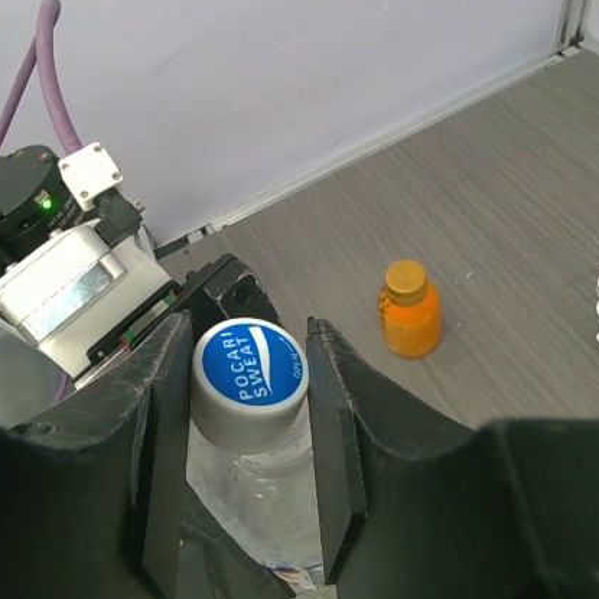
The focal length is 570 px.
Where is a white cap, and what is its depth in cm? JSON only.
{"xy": [250, 383], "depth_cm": 12.6}
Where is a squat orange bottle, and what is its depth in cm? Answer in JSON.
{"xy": [410, 300], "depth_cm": 53.5}
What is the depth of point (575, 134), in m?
0.730
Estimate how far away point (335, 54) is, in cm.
75.2
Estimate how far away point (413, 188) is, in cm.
74.7
